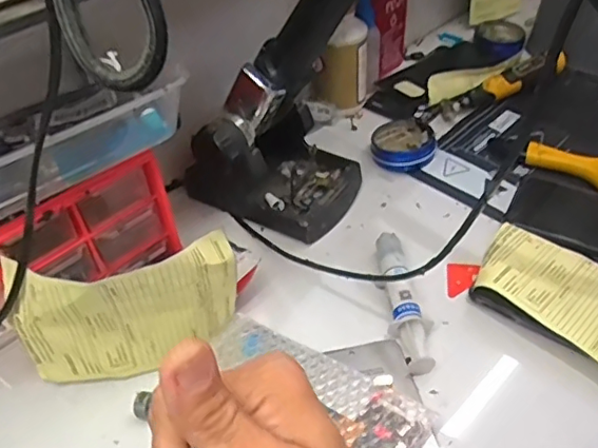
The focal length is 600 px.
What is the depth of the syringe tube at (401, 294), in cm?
46.4
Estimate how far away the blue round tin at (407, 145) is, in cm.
60.1
